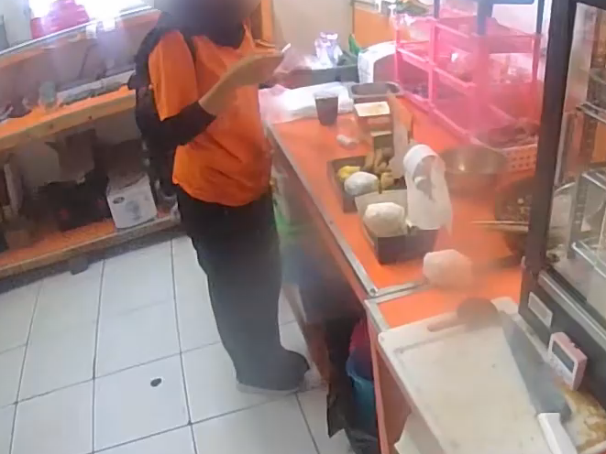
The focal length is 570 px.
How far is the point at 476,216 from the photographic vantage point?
44.26 inches

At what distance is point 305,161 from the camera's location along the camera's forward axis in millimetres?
1653

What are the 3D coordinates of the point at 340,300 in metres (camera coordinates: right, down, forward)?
(0.119, 0.229, 1.762)

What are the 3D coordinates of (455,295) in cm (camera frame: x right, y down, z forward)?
(26.1, 11.7, 94.2)

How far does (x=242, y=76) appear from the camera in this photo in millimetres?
1274

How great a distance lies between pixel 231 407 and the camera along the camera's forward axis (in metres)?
1.85

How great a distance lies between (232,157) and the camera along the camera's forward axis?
1539 mm

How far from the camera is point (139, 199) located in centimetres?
284.1

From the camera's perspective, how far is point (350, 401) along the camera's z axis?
1.67 metres

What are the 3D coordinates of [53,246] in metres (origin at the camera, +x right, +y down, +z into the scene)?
(-1.392, 0.058, 2.890)

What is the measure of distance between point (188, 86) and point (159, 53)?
110mm

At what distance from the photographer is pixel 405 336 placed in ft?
2.85

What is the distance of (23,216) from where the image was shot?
281.4 centimetres
